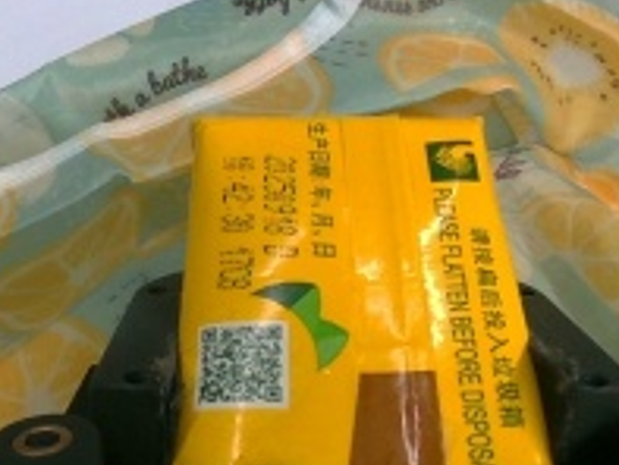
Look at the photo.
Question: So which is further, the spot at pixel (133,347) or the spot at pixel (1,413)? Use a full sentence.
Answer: Of the pair the spot at pixel (133,347) and the spot at pixel (1,413), the one farther out is the spot at pixel (1,413).

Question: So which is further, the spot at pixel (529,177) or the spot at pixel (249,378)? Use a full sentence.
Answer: Of the pair the spot at pixel (529,177) and the spot at pixel (249,378), the one farther out is the spot at pixel (529,177).

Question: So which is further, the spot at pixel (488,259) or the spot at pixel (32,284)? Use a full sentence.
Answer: Of the pair the spot at pixel (488,259) and the spot at pixel (32,284), the one farther out is the spot at pixel (32,284).

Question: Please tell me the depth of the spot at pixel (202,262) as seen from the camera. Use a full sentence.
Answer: In camera coordinates, the spot at pixel (202,262) has a depth of 8.8 cm.

